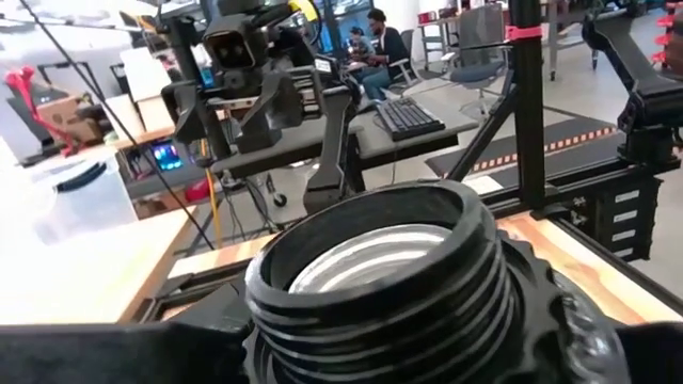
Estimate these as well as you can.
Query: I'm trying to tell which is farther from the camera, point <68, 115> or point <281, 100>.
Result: point <68, 115>
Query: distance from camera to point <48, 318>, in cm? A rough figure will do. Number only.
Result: 62
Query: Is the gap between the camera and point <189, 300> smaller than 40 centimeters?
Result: No
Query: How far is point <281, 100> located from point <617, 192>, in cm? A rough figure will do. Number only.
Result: 58
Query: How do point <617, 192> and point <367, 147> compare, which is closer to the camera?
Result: point <617, 192>
